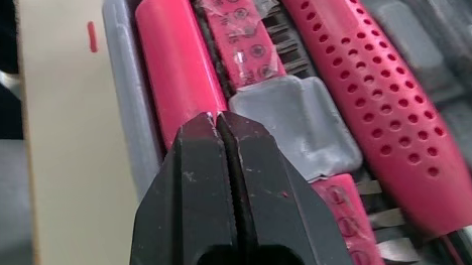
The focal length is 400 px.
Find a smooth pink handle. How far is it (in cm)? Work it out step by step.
Position in the image: (179, 67)
Endpoints: (147, 74), (209, 58)
Size in pixels = √((209 − 147)² + (74 − 58)²) = 64 px
Actual size ≈ 1.9 cm
Depth = focal length × actual size / size in pixels = 400 × 1.9 / 64 = 11.9 cm
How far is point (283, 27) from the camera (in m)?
0.123
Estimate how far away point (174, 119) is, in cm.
11.1
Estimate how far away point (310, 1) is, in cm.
11.9
